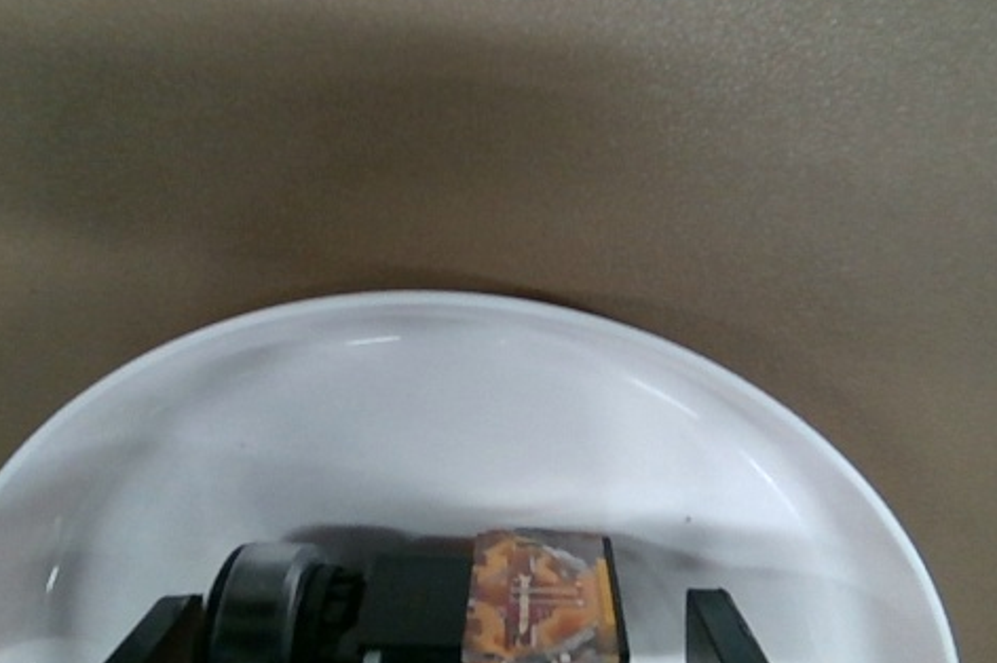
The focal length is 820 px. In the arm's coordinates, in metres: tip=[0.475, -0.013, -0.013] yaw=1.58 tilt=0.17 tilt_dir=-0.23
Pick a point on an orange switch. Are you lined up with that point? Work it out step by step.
Orange switch: pixel (495, 647)
Going straight down, the gripper lands at: (445, 606)
Error right in the picture ~ 0.012 m
Error up in the picture ~ 0.023 m, ignoring height (the point only appears below the landing spot because of the viewpoint)
Picture right, in the arm's axes = (cos(yaw), sin(yaw)) = (cos(1.58), sin(1.58)) = (-0.009, 1.000)
Picture up, in the arm's axes = (-sin(yaw), cos(yaw)) = (-1.000, -0.009)
Move = error right * picture right + error up * picture up = 0.012 * (-0.009, 1.000) + 0.023 * (-1.000, -0.009) = (-0.023, 0.012) m
Target = tip + move = (0.475, -0.013) + (-0.023, 0.012) = (0.452, -0.001) m
Length of the move = sqrt((-0.023)**2 + 0.012**2) = 0.026 m
Lined up (within 0.02 m)? 0.026 >= 0.02, so no
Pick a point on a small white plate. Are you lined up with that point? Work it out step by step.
Small white plate: pixel (453, 412)
Going straight down, the gripper lands at: (445, 606)
Error right in the picture ~ 0.004 m
Error up in the picture ~ 0.047 m
Picture right, in the arm's axes = (cos(yaw), sin(yaw)) = (cos(1.58), sin(1.58)) = (-0.009, 1.000)
Picture up, in the arm's axes = (-sin(yaw), cos(yaw)) = (-1.000, -0.009)
Move = error right * picture right + error up * picture up = 0.004 * (-0.009, 1.000) + 0.047 * (-1.000, -0.009) = (-0.047, 0.004) m
Target = tip + move = (0.475, -0.013) + (-0.047, 0.004) = (0.428, -0.009) m
Length of the move = sqrt((-0.047)**2 + 0.004**2) = 0.047 m
Lined up (within 0.02 m)? 0.047 >= 0.02, so no
